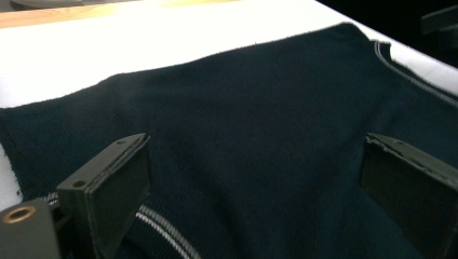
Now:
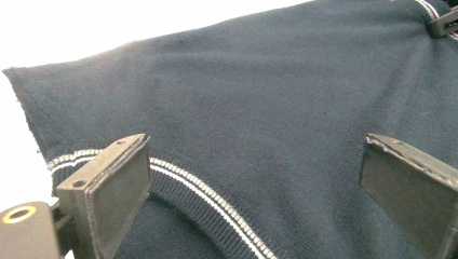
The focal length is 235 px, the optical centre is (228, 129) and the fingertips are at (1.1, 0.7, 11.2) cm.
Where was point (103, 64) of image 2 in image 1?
[85, 99]
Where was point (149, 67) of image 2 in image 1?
[129, 102]
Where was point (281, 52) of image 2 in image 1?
[265, 87]
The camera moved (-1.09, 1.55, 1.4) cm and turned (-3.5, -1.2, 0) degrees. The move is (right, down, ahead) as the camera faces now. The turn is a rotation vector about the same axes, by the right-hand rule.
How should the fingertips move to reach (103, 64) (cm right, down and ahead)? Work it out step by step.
Same point in image 1: (85, 99)
Lens distortion: small
Without the rotation = (85, 99) rotated by (3.5, 1.2, 0) degrees = (90, 85)
Shift in y = 85 − 64 = 21 px
Pixels from centre = 85 − 129 = -44 px
Depth = (focal length × move down − pixels from centre × move ahead) / shift = (235 × 1.55 − (-44) × 1.4) / 21 = (364.25 − (-61.6)) / 21 = 425.85 / 21 = 20.3 cm
Right of the camera = (x − centre x) × depth / focal length = (103 − 228) × 20.3 / 235 = -10.8 cm
Down from the camera = (y − centre y) × depth / focal length = (64 − 129) × 20.3 / 235 = -5.6 cm
Offset = (right, down, depth) − fingertips = (-10.8, -5.6, 20.3) − (1.1, 0.7, 11.2) = (-11.9, -6.3, 9.1) cm
Would closing now pinch that exact spot? no
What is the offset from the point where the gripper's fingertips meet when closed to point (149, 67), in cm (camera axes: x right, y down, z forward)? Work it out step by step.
Same point in image 1: (129, 102)
Lens distortion: small
Without the rotation = (129, 102) rotated by (3.5, 1.2, 0) degrees = (134, 88)
Shift in y = 88 − 67 = 21 px
Pixels from centre = 88 − 129 = -41 px
Depth = (focal length × move down − pixels from centre × move ahead) / shift = (235 × 1.55 − (-41) × 1.4) / 21 = (364.25 − (-57.4)) / 21 = 421.65 / 21 = 20.1 cm
Right of the camera = (x − centre x) × depth / focal length = (149 − 228) × 20.1 / 235 = -6.8 cm
Down from the camera = (y − centre y) × depth / focal length = (67 − 129) × 20.1 / 235 = -5.3 cm
Offset = (right, down, depth) − fingertips = (-6.8, -5.3, 20.1) − (1.1, 0.7, 11.2) = (-7.9, -6.0, 8.9) cm
Would closing now pinch that exact spot? no
